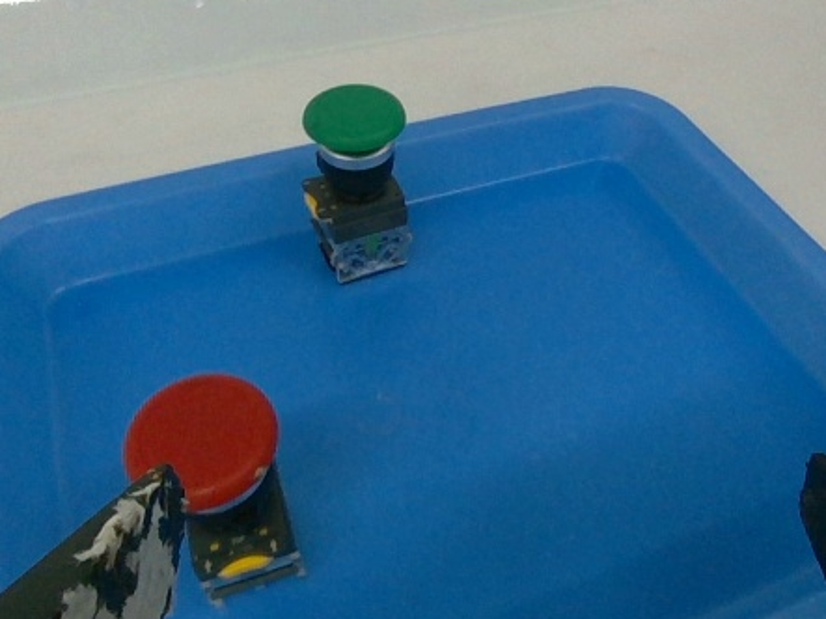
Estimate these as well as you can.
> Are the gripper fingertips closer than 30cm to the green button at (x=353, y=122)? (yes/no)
Yes.
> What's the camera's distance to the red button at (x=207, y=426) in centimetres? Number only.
18.8
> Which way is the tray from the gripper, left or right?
right
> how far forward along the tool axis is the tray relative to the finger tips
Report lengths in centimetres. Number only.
14.4
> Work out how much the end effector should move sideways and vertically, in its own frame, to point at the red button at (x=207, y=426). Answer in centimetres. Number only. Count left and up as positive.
[+6.4, -4.9]
